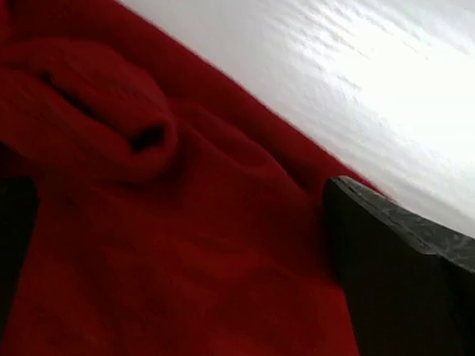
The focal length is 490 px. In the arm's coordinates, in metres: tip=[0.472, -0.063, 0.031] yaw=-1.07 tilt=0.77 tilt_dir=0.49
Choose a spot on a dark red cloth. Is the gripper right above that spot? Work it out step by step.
Dark red cloth: pixel (181, 300)
Where the gripper would land: (177, 185)
Offset right in the image ≈ 0.001 m
Offset up in the image ≈ -0.032 m
Image right, in the arm's axes = (cos(yaw), sin(yaw)) = (cos(-1.07), sin(-1.07)) = (0.480, -0.877)
Image up, in the arm's axes = (-sin(yaw), cos(yaw)) = (0.877, 0.480)
Move = offset right · image right + offset up · image up = 0.001 · (0.480, -0.877) + (-0.032) · (0.877, 0.480) = (-0.028, -0.016) m
Target = tip + move = (0.472, -0.063) + (-0.028, -0.016) = (0.444, -0.079) m
Length of the move = √((-0.028)² + (-0.016)²) = 0.032 m
Lined up (within 0.02 m)? 0.032 ≥ 0.02, so no
